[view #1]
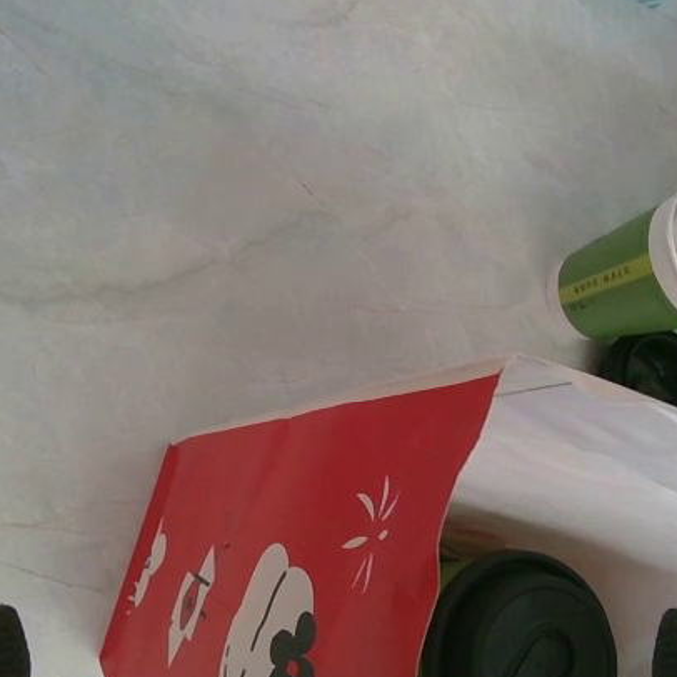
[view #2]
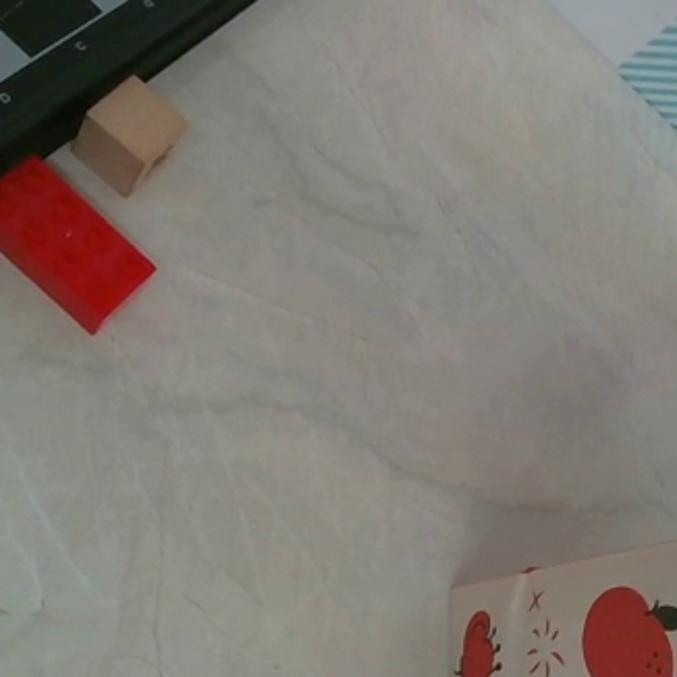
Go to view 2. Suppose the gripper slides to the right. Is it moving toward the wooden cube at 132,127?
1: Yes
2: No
2: No
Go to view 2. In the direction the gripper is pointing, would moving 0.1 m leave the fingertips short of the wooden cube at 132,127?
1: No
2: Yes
2: Yes
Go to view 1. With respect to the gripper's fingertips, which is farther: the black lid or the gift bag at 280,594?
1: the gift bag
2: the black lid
2: the black lid
